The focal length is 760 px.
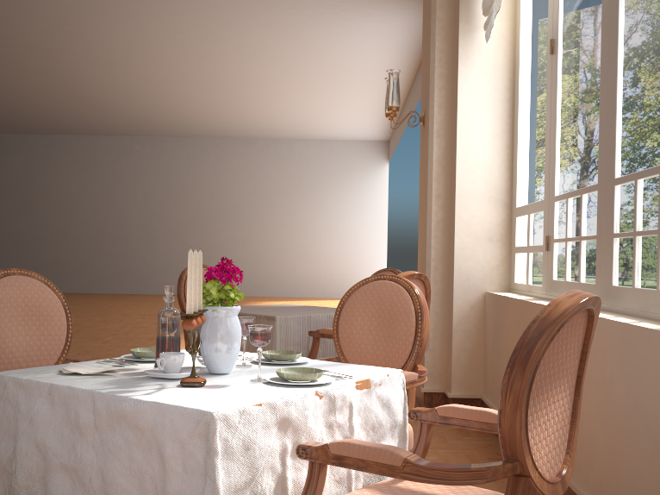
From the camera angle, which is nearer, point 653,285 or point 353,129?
point 653,285

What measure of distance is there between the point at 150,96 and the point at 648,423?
13.5 meters

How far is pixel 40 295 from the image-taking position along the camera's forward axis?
8.52ft

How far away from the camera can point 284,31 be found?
10.3 meters

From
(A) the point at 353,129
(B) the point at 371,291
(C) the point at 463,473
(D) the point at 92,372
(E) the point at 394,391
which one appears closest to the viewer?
(C) the point at 463,473

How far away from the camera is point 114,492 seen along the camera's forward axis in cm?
164

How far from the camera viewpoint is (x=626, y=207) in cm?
284

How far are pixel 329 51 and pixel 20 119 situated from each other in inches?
368

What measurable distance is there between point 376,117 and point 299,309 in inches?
478

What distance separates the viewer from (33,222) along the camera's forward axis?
19474 mm

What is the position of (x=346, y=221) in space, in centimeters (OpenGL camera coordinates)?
(43, 66, -1936)

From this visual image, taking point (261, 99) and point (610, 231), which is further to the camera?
point (261, 99)

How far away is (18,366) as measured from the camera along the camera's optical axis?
250cm

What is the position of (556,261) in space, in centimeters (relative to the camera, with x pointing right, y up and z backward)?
(111, -7, -376)

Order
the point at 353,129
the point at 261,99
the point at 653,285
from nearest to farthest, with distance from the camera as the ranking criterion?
1. the point at 653,285
2. the point at 261,99
3. the point at 353,129

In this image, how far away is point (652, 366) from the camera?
7.14 ft

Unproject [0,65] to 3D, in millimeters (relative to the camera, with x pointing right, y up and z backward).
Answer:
(-5303, 2930, -12413)

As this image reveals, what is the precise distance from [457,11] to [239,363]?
336 cm

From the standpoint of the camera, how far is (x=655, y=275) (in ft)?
8.42

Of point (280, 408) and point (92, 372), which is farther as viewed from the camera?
point (92, 372)

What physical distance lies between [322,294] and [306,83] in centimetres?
731

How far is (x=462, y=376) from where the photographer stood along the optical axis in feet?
15.5

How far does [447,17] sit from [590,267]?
2.34 metres
